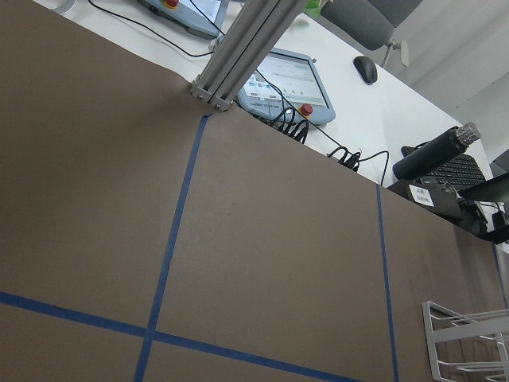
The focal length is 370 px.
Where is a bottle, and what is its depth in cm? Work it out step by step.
Pixel: (451, 143)
Edge pixels: (430, 141), (443, 163)
Size in pixels = sqrt((443 - 430)**2 + (163 - 141)**2) = 26 px
True size ~ 6.5 cm
Depth = focal length * true size / size in pixels = 370 * 6.5 / 26 = 92.5 cm
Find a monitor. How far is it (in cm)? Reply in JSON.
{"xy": [287, 69], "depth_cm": 93.9}
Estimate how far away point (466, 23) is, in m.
2.084
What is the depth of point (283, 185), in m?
0.629
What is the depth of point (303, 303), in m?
0.539
